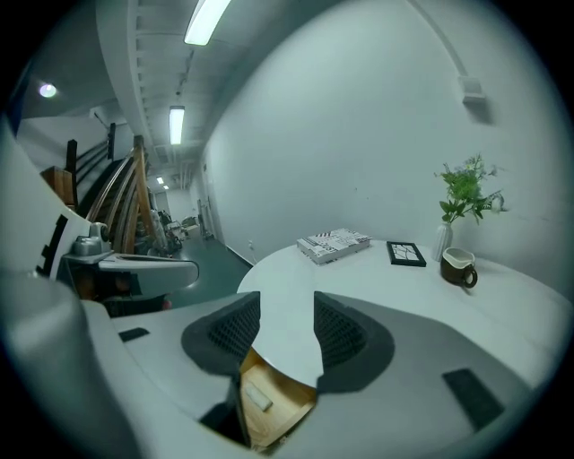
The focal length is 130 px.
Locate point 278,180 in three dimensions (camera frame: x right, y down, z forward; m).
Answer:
(-0.063, -0.340, 0.940)

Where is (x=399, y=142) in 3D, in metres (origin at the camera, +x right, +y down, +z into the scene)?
(0.424, -0.321, 0.374)

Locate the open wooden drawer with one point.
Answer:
(289, 404)

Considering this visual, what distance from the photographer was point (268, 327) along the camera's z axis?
22.6 cm

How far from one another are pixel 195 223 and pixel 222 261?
2.522 meters

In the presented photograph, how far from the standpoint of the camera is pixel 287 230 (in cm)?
101.0

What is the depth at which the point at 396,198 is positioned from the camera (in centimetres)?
44.4

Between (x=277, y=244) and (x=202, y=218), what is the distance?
10.056 ft

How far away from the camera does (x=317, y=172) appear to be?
2.254 feet

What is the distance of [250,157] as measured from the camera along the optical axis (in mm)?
1141

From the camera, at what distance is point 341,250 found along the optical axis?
428 mm

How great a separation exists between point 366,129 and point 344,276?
58.2 centimetres

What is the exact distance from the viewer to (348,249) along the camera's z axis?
439 millimetres

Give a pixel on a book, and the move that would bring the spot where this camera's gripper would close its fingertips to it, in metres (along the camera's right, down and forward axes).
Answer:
(333, 244), offset (0.171, 0.006, 0.363)

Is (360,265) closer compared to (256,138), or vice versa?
(360,265)

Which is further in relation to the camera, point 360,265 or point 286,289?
point 360,265

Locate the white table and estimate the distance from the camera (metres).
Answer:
(377, 287), 0.281 metres

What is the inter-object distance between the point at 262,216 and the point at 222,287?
1.037 meters

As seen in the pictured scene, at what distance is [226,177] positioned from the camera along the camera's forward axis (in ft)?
5.503

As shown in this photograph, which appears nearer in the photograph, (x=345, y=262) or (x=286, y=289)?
(x=286, y=289)
